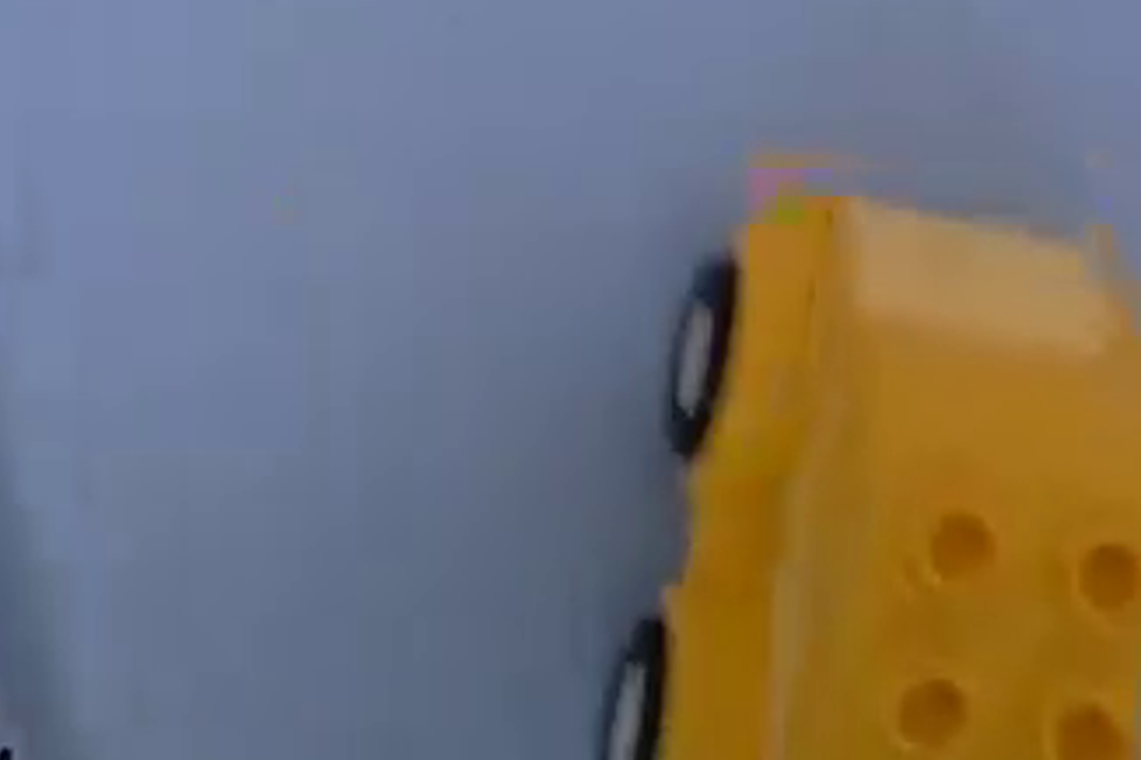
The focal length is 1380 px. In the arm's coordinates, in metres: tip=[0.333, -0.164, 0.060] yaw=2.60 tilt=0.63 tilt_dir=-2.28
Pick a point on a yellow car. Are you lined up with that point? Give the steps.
Yellow car: at (918, 593)
Going straight down, the gripper lands at: (569, 557)
Offset right in the picture ~ 0.029 m
Offset up in the picture ~ 0.002 m
Picture right, in the arm's axes = (cos(yaw), sin(yaw)) = (cos(2.60), sin(2.60)) = (-0.857, 0.516)
Picture up, in the arm's axes = (-sin(yaw), cos(yaw)) = (-0.516, -0.857)
Move = offset right * picture right + offset up * picture up = 0.029 * (-0.857, 0.516) + 0.002 * (-0.516, -0.857) = (-0.026, 0.013) m
Goal = tip + move = (0.333, -0.164) + (-0.026, 0.013) = (0.307, -0.151) m
Length of the move = sqrt((-0.026)**2 + 0.013**2) = 0.029 m
Lined up (within 0.02 m)? 0.029 >= 0.02, so no
